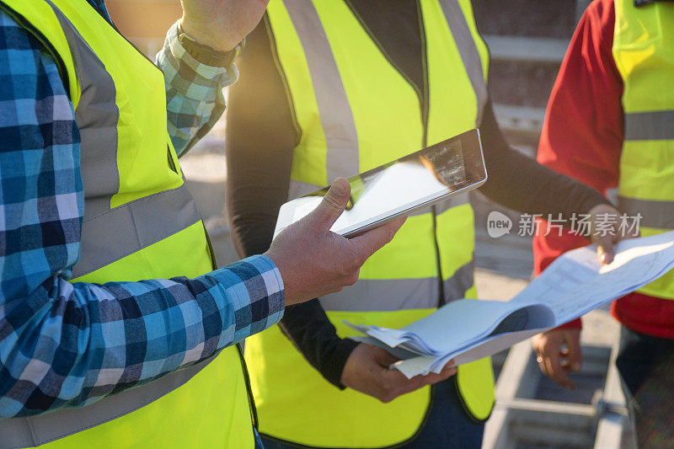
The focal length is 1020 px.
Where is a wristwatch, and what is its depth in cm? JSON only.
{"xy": [208, 50], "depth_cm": 109.9}
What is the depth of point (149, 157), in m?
0.942
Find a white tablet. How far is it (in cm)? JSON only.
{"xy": [400, 186], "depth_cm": 107.4}
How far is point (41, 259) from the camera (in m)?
0.827
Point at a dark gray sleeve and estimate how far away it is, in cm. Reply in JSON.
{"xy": [270, 189], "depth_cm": 120.3}
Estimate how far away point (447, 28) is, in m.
1.315
